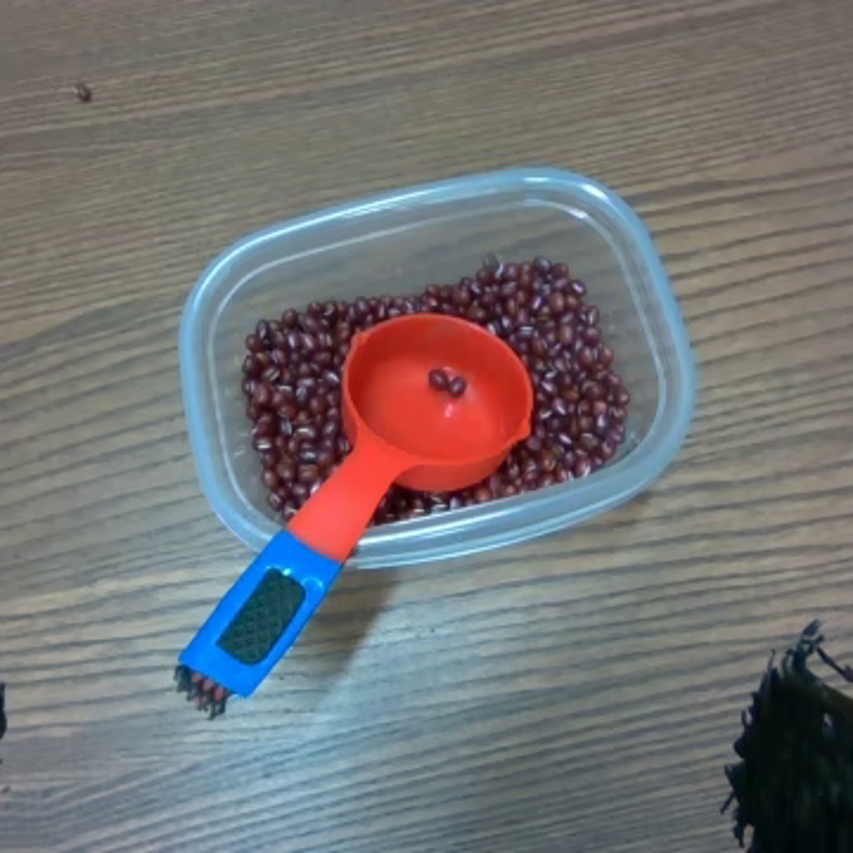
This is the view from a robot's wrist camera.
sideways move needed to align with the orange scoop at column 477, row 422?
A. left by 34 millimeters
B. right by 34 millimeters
B
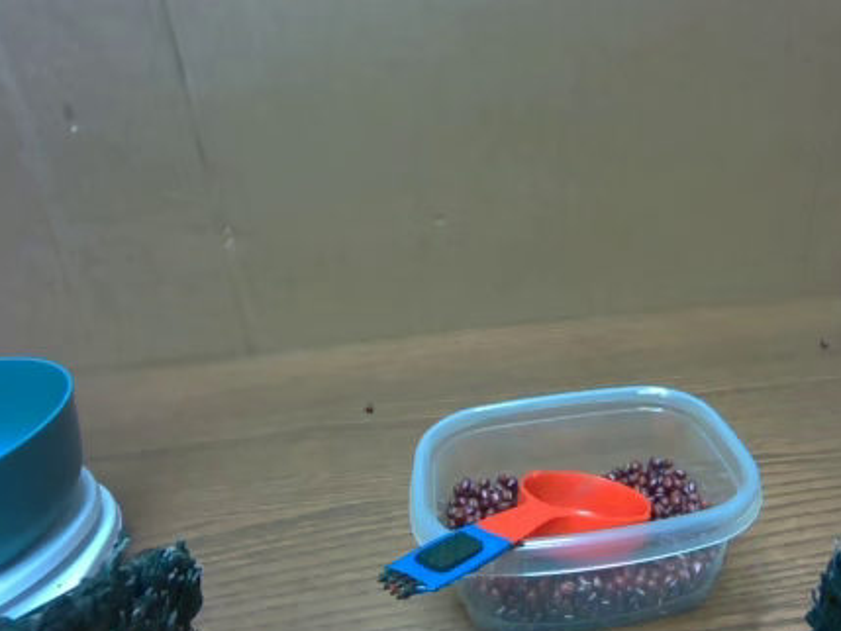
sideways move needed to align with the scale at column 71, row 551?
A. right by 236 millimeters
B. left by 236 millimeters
B
